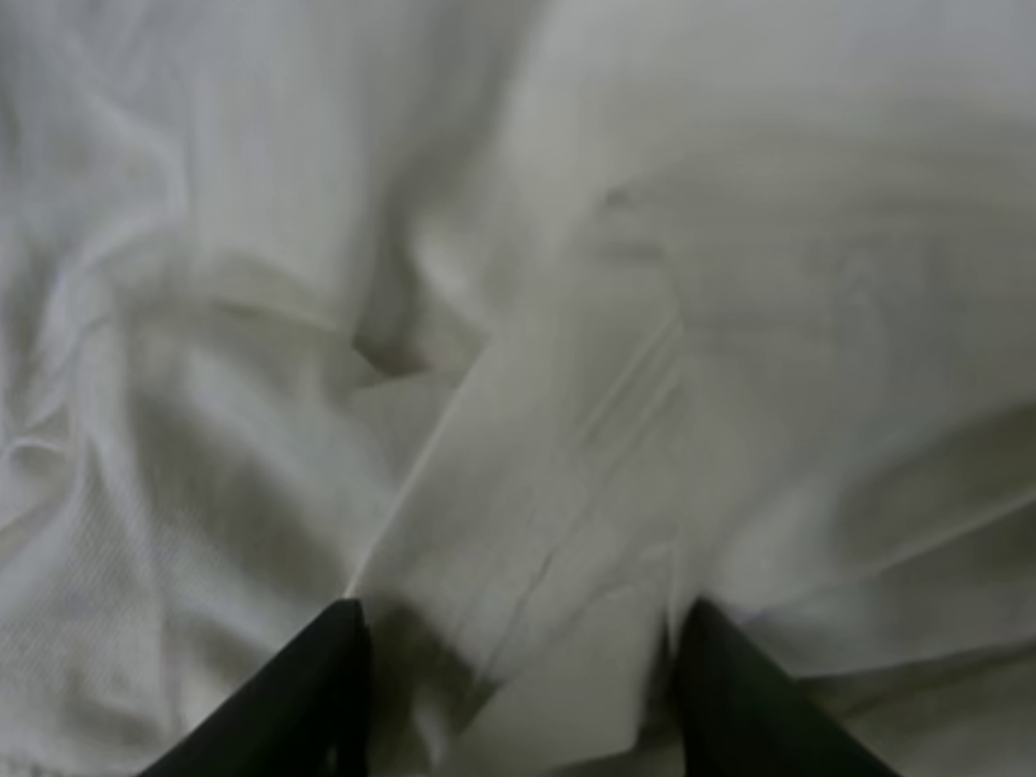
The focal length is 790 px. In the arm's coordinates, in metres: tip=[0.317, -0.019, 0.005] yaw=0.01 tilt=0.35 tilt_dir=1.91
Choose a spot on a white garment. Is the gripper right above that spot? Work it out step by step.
White garment: pixel (520, 283)
Going straight down, the gripper lands at: (524, 629)
Offset right in the image ≈ -0.003 m
Offset up in the image ≈ 0.043 m
Image right, in the arm's axes = (cos(yaw), sin(yaw)) = (cos(0.01), sin(0.01)) = (1.000, 0.010)
Image up, in the arm's axes = (-sin(yaw), cos(yaw)) = (-0.010, 1.000)
Move = offset right × image right + offset up × image up = -0.003 × (1.000, 0.010) + 0.043 × (-0.010, 1.000) = (-0.003, 0.043) m
Target = tip + move = (0.317, -0.019) + (-0.003, 0.043) = (0.314, 0.024) m
Distance to move = √((-0.003)² + 0.043²) = 0.043 m
Lined up (within 0.02 m)? 0.043 ≥ 0.02, so no
